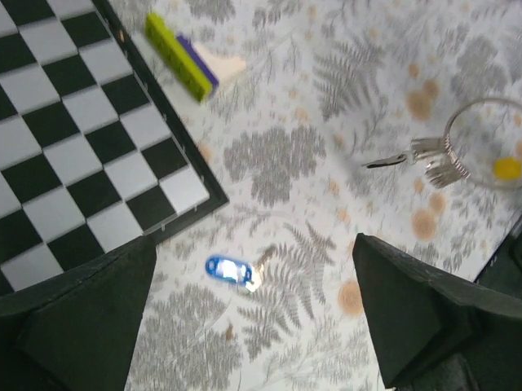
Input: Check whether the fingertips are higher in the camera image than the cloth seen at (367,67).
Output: no
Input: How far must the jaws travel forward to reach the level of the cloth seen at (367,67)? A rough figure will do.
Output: about 363mm
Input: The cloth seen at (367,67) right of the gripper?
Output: yes
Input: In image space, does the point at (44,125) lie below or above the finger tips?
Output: above
